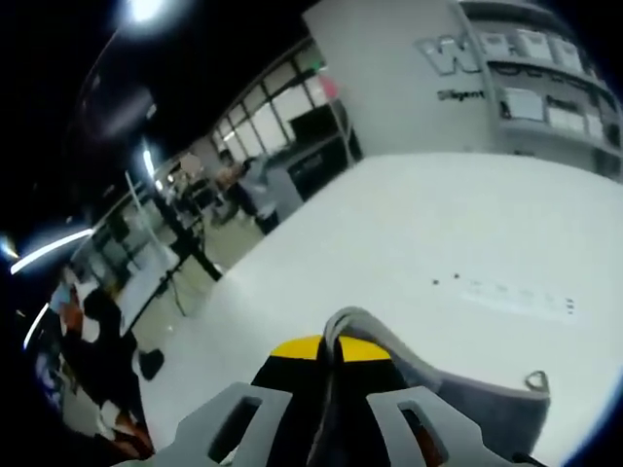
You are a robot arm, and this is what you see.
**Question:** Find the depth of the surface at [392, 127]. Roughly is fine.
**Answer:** 205 centimetres.

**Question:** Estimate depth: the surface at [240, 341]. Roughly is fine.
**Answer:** 31 centimetres.

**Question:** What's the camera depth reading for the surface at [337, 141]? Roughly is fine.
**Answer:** 228 centimetres.

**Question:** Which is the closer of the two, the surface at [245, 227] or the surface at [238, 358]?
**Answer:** The surface at [238, 358].

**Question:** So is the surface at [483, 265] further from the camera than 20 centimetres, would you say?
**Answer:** Yep.

